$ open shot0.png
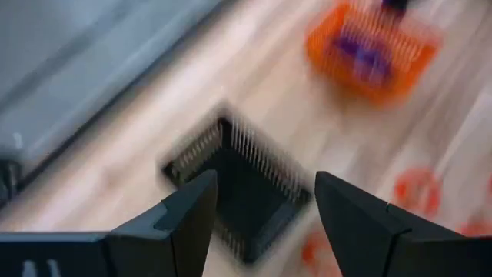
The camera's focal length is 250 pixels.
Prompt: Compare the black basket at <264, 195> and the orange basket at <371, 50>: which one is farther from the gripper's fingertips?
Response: orange basket

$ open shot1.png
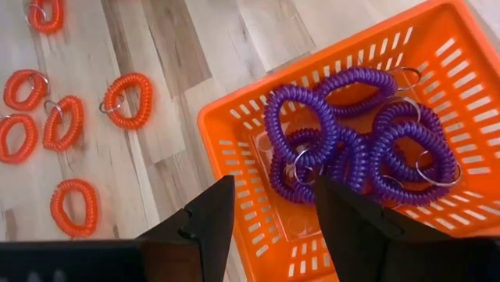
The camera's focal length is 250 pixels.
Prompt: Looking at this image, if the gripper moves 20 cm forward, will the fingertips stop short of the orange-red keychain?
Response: no

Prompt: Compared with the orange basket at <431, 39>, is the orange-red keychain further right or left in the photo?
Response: left

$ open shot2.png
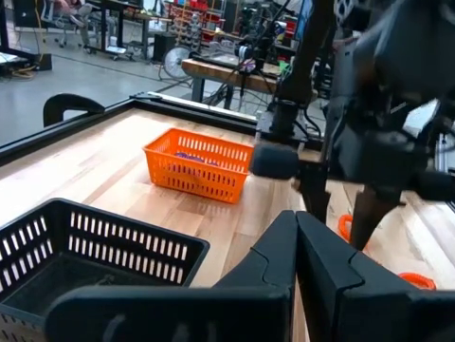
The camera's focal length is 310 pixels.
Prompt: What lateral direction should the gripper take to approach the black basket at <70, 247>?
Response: left

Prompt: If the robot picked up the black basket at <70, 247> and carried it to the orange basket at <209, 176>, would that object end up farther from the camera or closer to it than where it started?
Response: farther

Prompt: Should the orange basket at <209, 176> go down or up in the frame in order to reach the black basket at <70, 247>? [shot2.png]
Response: down

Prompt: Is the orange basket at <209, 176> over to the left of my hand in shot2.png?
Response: yes

